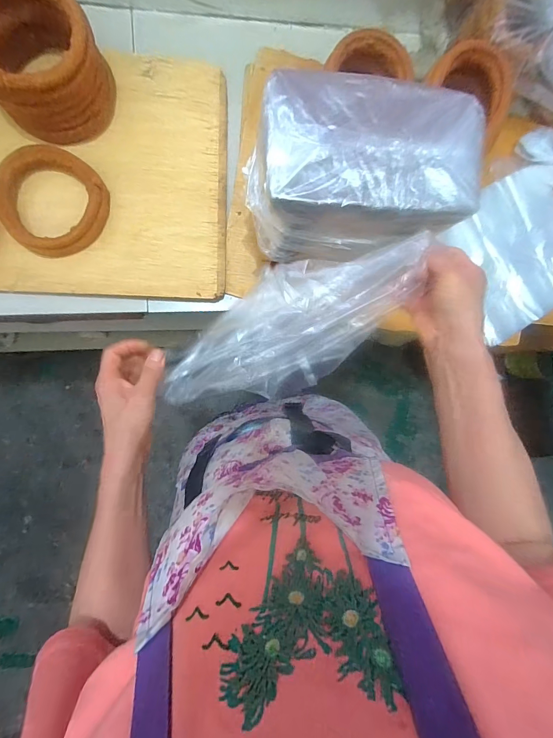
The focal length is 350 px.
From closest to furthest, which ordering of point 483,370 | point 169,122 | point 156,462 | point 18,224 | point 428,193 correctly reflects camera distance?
point 483,370 → point 428,193 → point 18,224 → point 169,122 → point 156,462

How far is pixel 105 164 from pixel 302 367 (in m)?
0.502

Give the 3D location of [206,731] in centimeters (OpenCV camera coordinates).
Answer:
(-3.3, 17.2, 16.1)

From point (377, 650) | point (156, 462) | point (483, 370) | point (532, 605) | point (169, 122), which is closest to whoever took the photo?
point (377, 650)

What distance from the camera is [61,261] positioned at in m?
0.560

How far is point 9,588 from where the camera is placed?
1309 millimetres

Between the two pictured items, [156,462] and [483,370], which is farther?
[156,462]

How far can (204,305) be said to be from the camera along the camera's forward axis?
0.596m

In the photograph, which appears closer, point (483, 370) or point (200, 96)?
point (483, 370)

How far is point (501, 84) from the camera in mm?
559

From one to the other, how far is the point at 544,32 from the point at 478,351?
0.617 meters

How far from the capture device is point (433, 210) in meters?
0.404

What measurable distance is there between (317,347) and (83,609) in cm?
34.5

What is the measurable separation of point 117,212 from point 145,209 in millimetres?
44

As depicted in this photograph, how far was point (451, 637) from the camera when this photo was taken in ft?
0.571

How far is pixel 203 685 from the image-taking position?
0.178m

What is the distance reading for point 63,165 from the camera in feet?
1.811

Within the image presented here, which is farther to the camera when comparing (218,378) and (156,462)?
(156,462)

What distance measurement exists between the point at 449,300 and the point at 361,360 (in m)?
1.070

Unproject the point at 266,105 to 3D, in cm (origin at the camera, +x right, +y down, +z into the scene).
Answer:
(-1.0, -28.4, 38.5)

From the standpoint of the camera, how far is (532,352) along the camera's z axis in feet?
4.296

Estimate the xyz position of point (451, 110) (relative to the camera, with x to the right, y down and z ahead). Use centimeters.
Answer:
(20.5, -30.2, 41.8)

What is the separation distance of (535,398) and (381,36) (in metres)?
1.306
